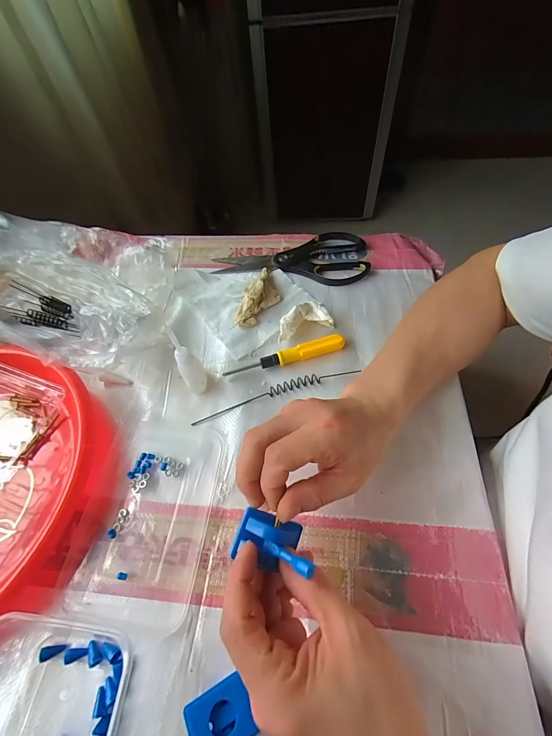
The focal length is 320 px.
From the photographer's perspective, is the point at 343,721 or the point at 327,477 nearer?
the point at 343,721

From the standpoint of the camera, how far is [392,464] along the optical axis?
0.979 ft

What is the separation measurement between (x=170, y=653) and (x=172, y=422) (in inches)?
7.53

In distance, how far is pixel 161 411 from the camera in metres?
0.355

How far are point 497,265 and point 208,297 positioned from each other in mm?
332

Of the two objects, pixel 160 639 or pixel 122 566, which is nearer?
pixel 160 639

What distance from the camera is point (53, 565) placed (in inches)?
11.04

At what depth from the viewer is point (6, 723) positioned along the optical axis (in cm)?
23.3

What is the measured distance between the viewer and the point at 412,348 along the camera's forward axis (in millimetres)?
295

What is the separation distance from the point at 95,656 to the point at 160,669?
0.169 ft

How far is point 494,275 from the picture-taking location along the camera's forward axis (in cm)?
31.5

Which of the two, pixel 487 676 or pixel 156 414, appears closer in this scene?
pixel 487 676

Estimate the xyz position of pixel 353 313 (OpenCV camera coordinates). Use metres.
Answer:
(0.099, -0.071, 0.406)

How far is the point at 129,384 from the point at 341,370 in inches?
9.88

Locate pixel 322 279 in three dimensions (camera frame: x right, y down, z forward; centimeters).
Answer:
(6.4, -12.0, 43.2)

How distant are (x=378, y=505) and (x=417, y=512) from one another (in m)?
0.033

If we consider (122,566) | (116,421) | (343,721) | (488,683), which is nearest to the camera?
(343,721)

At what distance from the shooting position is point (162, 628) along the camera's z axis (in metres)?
0.251

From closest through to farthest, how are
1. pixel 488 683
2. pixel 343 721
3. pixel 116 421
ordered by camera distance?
1. pixel 343 721
2. pixel 488 683
3. pixel 116 421

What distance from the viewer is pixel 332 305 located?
1.358ft

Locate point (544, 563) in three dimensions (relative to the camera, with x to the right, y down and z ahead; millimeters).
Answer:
(184, 134, 216)

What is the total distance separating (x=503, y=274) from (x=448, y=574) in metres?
0.273

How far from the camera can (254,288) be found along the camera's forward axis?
40.3cm
